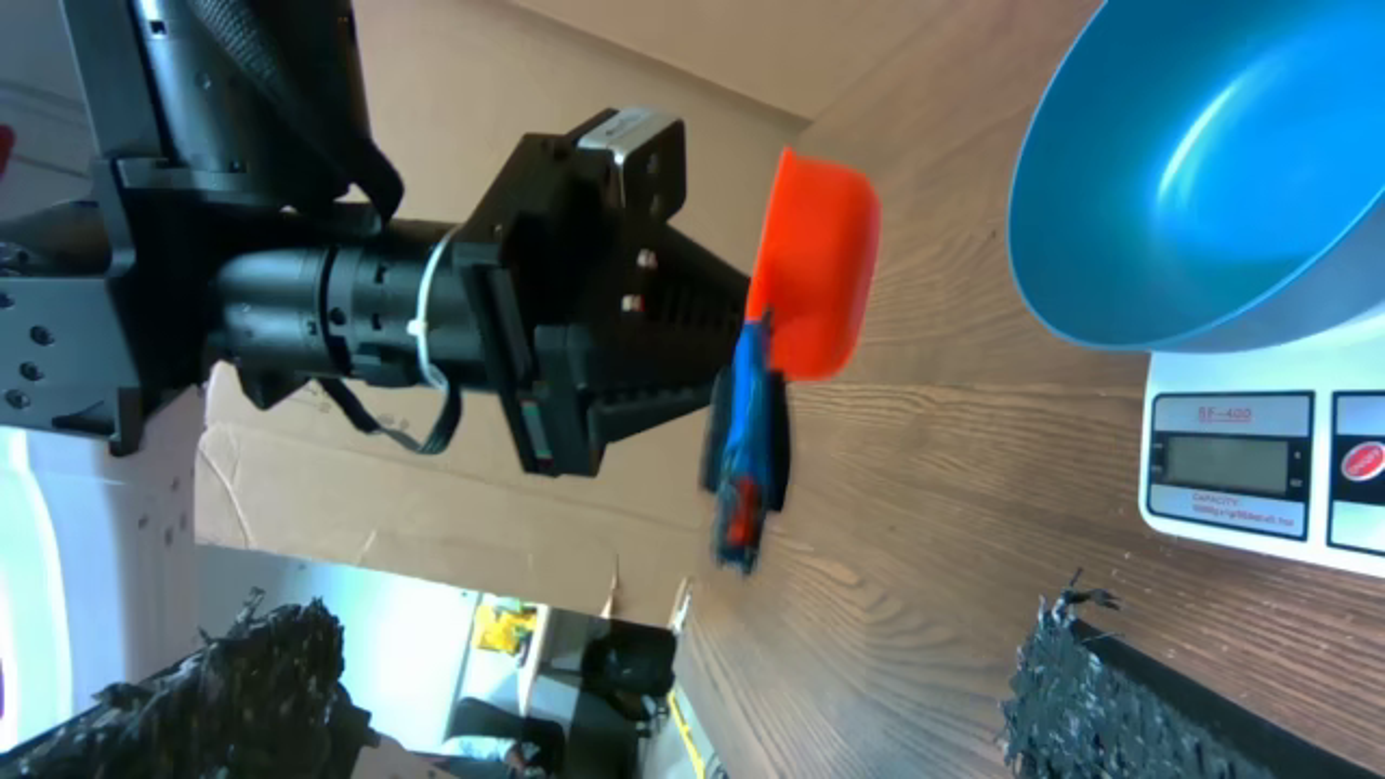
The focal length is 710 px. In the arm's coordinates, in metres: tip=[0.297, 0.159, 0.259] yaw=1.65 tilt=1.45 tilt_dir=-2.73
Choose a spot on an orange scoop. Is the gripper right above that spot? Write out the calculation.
Orange scoop: pixel (814, 262)
Spot straight below the gripper: right of the picture
Offset right in the picture ~ 0.003 m
Offset up in the picture ~ 0.101 m
Picture right, in the arm's axes = (cos(yaw), sin(yaw)) = (cos(1.65), sin(1.65)) = (-0.079, 0.997)
Picture up, in the arm's axes = (-sin(yaw), cos(yaw)) = (-0.997, -0.079)
Move = offset right * picture right + offset up * picture up = 0.003 * (-0.079, 0.997) + 0.101 * (-0.997, -0.079) = (-0.101, -0.005) m
Goal = tip + move = (0.297, 0.159) + (-0.101, -0.005) = (0.196, 0.154) m
Length of the move = sqrt((-0.101)**2 + (-0.005)**2) = 0.101 m
Lined up (within 0.02 m)? 0.101 >= 0.02, so no
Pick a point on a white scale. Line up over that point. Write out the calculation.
White scale: pixel (1262, 461)
Spot straight below the gripper: right of the picture
Offset right in the picture ~ -0.032 m
Offset up in the picture ~ 0.133 m
Picture right, in the arm's axes = (cos(yaw), sin(yaw)) = (cos(1.65), sin(1.65)) = (-0.079, 0.997)
Picture up, in the arm's axes = (-sin(yaw), cos(yaw)) = (-0.997, -0.079)
Move = offset right * picture right + offset up * picture up = -0.032 * (-0.079, 0.997) + 0.133 * (-0.997, -0.079) = (-0.130, -0.042) m
Goal = tip + move = (0.297, 0.159) + (-0.130, -0.042) = (0.167, 0.117) m
Length of the move = sqrt((-0.130)**2 + (-0.042)**2) = 0.137 m
Already lined up (within 0.02 m)? 0.137 >= 0.02, so no
